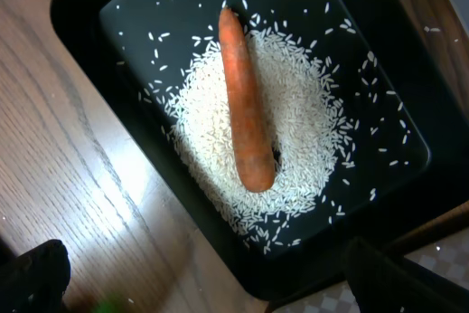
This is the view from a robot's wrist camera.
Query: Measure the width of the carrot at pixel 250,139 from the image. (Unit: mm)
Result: ~22 millimeters
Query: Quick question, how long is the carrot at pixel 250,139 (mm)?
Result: ~129 millimeters
